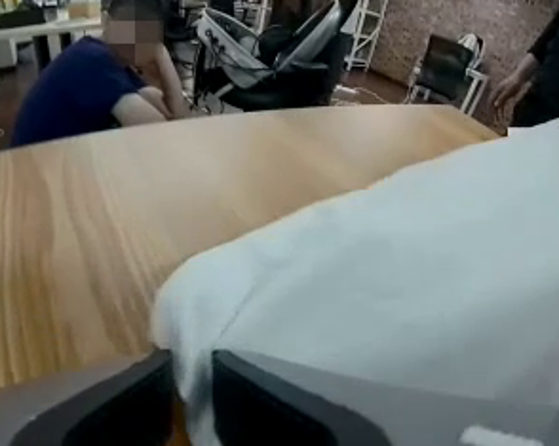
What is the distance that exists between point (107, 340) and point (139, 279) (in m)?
0.039

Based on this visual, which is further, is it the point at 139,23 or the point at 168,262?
the point at 139,23

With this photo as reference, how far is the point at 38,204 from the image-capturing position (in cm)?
15.4

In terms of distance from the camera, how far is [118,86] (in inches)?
24.99

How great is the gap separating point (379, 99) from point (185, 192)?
4.093 meters

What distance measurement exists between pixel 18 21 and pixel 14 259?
4.897ft

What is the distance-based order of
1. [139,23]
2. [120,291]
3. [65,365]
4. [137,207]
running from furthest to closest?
[139,23] → [137,207] → [120,291] → [65,365]

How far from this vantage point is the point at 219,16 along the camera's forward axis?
49.71 inches

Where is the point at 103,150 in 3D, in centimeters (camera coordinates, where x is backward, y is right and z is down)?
(-21.3, -15.0, -6.5)

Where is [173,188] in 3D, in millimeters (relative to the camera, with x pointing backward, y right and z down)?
(-206, -79, -26)

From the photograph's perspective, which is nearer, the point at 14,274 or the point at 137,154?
the point at 14,274

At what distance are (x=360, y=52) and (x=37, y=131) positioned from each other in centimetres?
544.4

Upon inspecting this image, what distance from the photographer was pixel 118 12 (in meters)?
0.637

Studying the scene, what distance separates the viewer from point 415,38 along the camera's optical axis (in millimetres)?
4265

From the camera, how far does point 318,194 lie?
0.828 ft

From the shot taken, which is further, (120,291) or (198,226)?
(198,226)

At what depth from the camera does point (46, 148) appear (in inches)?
7.56

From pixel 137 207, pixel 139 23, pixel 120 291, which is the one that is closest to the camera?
pixel 120 291

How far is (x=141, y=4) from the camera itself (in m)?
0.654

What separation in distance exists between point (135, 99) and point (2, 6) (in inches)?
100.84

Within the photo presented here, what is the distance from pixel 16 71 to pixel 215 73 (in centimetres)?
300.4

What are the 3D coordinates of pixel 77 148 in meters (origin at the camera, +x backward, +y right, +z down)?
(-0.205, -0.174, -0.067)

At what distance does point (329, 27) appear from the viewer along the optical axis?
116.3 centimetres
